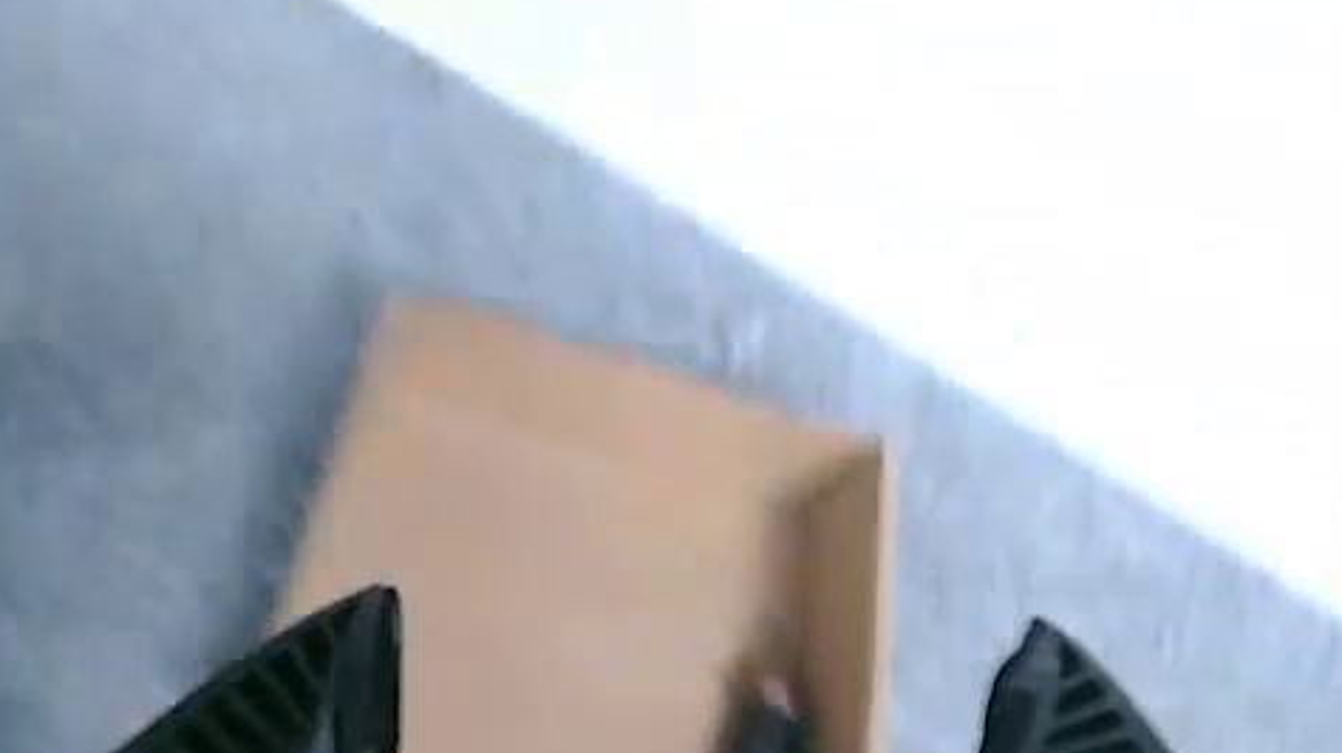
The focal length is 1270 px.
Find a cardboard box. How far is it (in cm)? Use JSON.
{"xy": [604, 536], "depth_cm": 39.6}
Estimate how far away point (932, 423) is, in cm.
44.1
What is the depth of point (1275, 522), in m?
0.44
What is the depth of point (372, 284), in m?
0.42
